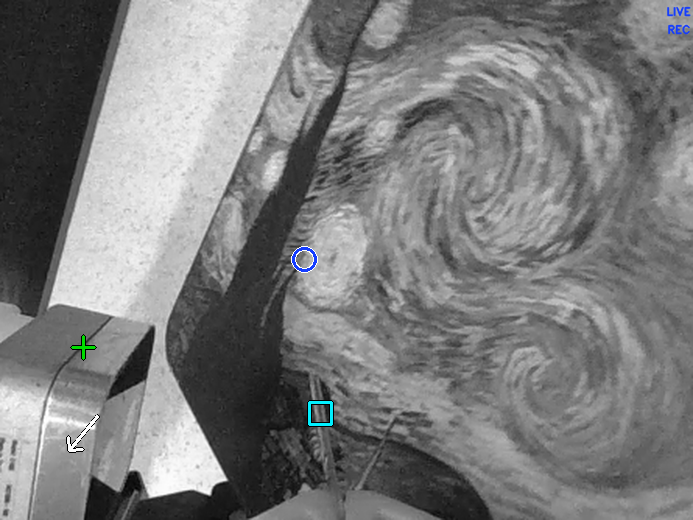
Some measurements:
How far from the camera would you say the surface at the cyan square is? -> About 0.126 meters from the camera.
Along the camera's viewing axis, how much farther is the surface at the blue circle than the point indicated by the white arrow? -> 0.040 meters behind.
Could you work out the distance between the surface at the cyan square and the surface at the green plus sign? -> 0.049 meters
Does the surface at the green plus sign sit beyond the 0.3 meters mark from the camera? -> No.
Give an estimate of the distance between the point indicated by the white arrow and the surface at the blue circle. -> Approximately 0.064 meters.
